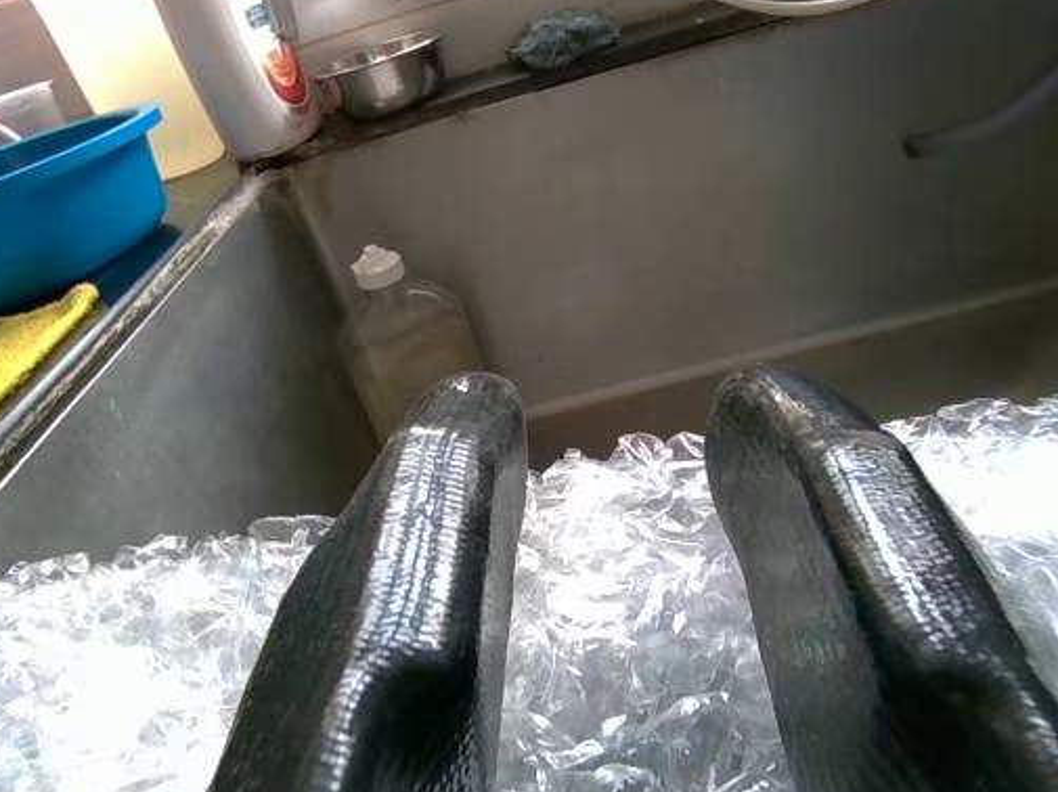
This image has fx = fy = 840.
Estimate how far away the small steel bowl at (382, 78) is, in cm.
51.8
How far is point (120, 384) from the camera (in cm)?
31.6
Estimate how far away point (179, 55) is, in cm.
47.1
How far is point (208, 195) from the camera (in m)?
0.47
